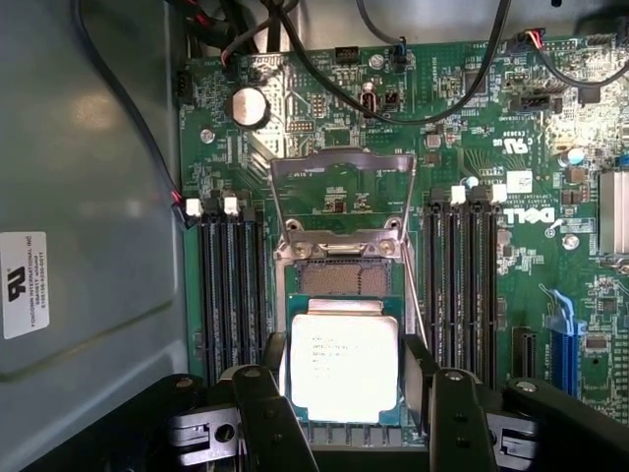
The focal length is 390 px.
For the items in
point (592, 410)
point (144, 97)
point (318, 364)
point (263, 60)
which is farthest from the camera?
point (263, 60)

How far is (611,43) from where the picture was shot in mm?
197

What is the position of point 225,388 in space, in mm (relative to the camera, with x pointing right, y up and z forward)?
(-25, -41, 107)

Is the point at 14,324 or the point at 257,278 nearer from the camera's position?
the point at 14,324

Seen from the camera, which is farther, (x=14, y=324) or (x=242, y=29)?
(x=242, y=29)

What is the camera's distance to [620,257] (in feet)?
0.66

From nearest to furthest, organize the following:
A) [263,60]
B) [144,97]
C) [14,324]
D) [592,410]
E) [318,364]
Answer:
[592,410] < [14,324] < [318,364] < [144,97] < [263,60]

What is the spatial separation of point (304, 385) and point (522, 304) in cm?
13.4

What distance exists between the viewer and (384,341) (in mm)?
141

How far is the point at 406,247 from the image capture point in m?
0.21

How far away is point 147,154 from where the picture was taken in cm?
18.7

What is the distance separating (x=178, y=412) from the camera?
9.3cm

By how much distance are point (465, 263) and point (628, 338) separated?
0.316 feet

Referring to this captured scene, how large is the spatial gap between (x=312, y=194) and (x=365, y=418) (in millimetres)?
117

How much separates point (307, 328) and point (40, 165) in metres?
0.10

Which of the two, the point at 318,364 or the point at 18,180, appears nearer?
the point at 18,180

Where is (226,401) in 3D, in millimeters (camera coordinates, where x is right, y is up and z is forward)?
(-23, -43, 102)

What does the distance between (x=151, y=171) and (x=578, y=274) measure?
0.23 metres

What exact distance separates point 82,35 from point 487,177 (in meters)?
0.19

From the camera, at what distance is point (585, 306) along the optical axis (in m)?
0.20

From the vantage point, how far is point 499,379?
0.21 m

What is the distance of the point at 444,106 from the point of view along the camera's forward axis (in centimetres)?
20.5

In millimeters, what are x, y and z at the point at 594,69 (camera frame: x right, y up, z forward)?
(145, 89, 198)
